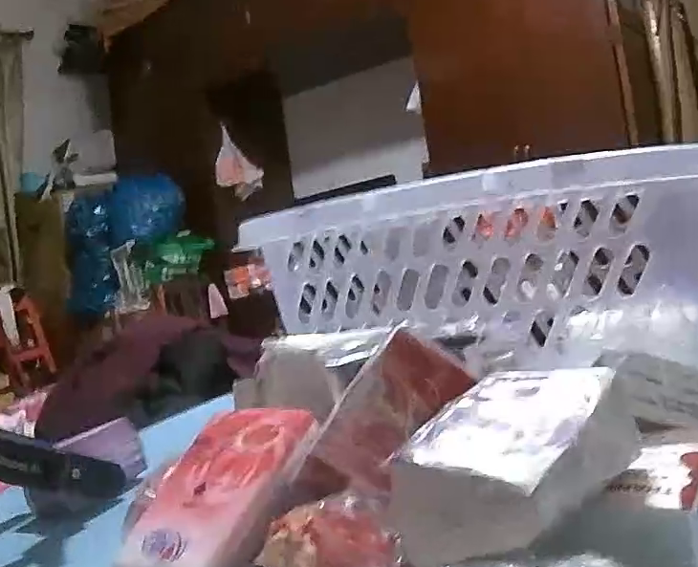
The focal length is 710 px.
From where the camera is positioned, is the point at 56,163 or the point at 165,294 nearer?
the point at 165,294

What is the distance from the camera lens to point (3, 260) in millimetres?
3668

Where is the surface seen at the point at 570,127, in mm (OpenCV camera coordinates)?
(751, -566, 2389)

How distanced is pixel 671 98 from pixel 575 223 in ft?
8.352

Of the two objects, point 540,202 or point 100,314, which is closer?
point 540,202

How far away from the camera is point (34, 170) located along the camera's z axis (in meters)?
3.857

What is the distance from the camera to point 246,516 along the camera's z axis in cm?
19.8

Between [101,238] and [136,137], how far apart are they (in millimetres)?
671

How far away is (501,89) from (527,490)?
2545mm

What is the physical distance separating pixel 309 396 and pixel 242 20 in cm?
326.9

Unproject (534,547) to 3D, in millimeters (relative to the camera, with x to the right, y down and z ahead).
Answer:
(43, 62, 155)

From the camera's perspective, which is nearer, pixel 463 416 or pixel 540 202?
pixel 463 416

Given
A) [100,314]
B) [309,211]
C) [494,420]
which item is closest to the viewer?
[494,420]

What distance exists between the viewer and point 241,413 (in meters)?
0.240

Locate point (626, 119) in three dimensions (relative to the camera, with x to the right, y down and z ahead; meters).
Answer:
(0.916, -0.589, 2.268)

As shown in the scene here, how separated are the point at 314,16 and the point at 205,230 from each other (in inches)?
45.79

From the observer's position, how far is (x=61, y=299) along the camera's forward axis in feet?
11.879

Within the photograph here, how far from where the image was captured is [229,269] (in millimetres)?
3462

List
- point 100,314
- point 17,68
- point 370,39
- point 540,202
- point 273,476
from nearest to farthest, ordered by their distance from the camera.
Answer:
point 273,476 < point 540,202 < point 370,39 < point 100,314 < point 17,68

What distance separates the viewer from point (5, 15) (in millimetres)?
3753

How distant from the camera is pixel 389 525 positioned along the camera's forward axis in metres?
0.178

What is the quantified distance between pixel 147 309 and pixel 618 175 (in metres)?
3.156

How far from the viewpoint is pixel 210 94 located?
3.426m
